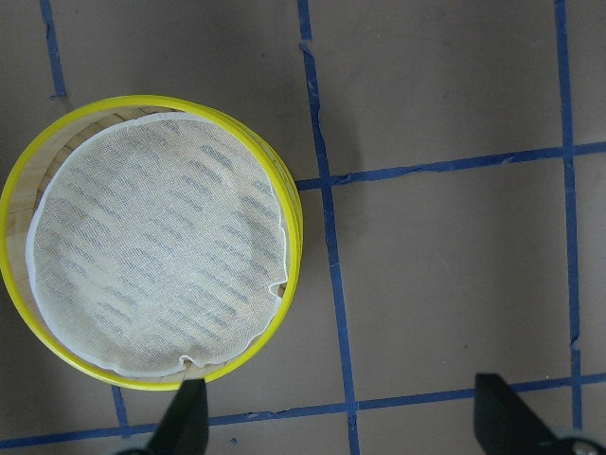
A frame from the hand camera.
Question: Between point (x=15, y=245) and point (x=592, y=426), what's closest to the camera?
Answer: point (x=15, y=245)

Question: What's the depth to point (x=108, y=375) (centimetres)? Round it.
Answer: 34

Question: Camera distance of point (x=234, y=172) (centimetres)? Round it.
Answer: 34

